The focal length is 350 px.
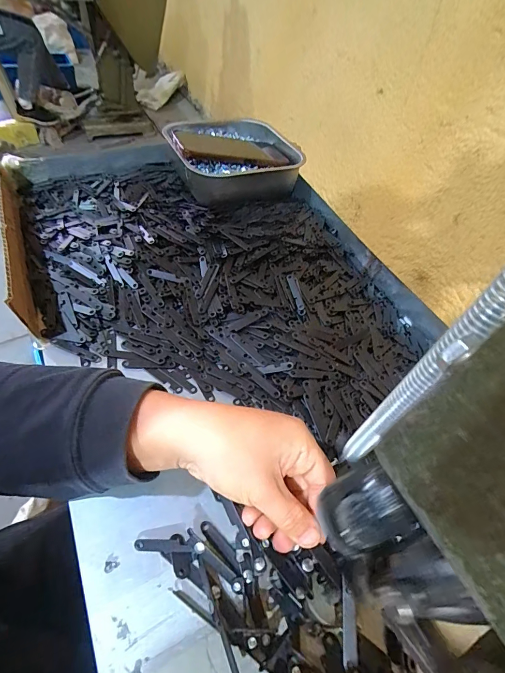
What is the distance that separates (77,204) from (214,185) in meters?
0.19

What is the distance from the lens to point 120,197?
50.4cm

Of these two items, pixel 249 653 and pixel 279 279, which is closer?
pixel 249 653

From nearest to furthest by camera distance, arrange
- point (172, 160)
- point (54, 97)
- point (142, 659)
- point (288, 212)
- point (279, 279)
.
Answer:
1. point (142, 659)
2. point (279, 279)
3. point (288, 212)
4. point (172, 160)
5. point (54, 97)

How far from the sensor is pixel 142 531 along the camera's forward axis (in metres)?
0.27

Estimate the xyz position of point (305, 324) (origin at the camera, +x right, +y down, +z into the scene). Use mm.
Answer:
(59, -14, 391)

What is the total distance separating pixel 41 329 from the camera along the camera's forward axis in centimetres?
36.4

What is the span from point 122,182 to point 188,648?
540mm

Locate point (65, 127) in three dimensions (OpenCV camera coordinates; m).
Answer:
(-1.148, -1.284, 2.169)

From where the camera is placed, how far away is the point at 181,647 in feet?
0.75

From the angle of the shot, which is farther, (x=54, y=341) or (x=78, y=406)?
(x=54, y=341)

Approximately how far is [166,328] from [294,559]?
0.24m

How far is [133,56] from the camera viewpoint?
224.4 cm

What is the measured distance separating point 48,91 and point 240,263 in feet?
7.80

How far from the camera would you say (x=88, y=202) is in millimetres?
486

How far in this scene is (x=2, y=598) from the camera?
352 mm

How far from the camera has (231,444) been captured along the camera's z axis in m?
0.22

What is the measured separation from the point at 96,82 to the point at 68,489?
263.2 centimetres

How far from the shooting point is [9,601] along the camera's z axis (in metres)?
0.35

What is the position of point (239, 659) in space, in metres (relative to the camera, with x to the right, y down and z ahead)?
(-0.008, 0.209, 0.228)

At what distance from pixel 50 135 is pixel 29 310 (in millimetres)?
2413

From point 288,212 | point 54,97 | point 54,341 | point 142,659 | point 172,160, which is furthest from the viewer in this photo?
point 54,97

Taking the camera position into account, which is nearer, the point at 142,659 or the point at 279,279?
the point at 142,659
